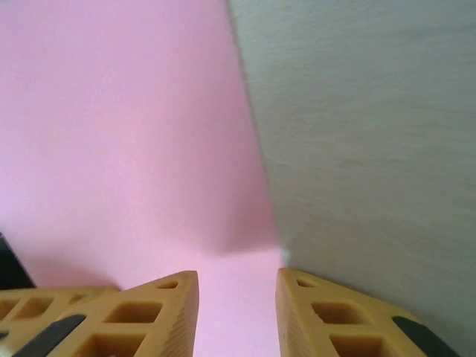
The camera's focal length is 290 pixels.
In this image, is the pink sheet @ (147, 163) less than 2 centimetres from the tips of the fingers?
no
